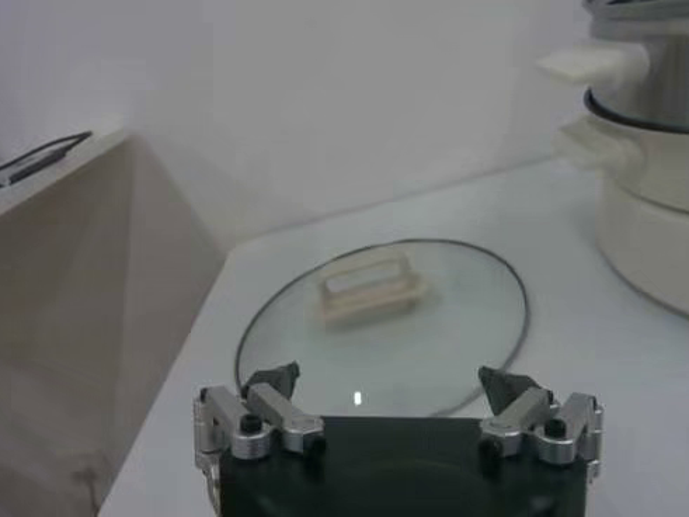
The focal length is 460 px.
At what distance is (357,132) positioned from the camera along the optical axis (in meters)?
0.637

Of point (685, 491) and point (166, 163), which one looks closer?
point (685, 491)

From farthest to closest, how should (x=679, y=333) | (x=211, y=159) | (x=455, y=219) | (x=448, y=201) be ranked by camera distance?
(x=211, y=159) → (x=448, y=201) → (x=455, y=219) → (x=679, y=333)

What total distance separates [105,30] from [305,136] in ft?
0.910

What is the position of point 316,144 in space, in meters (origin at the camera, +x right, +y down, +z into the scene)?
(-0.038, -0.159, 0.649)

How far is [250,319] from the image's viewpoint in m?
0.514

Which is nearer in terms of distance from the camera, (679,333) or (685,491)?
(685,491)

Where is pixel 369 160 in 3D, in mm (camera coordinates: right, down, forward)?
(37, -138, 655)

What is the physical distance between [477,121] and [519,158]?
83 millimetres

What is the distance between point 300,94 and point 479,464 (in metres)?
0.566

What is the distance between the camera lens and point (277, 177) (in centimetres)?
67.6

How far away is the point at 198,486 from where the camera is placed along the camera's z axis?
341 mm

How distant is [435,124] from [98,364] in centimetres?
72.3

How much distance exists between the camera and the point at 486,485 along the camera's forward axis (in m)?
0.126

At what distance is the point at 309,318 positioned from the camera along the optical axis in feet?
1.569

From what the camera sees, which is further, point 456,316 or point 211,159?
point 211,159

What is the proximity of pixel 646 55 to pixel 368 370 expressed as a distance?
0.297m

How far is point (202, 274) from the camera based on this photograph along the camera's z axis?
0.761 metres

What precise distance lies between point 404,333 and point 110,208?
522 millimetres

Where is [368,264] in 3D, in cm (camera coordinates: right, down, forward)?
(2.3, 0.6, 42.6)

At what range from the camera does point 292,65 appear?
23.65 inches

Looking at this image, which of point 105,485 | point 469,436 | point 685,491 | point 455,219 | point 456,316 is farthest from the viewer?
point 105,485

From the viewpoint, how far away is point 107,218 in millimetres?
722
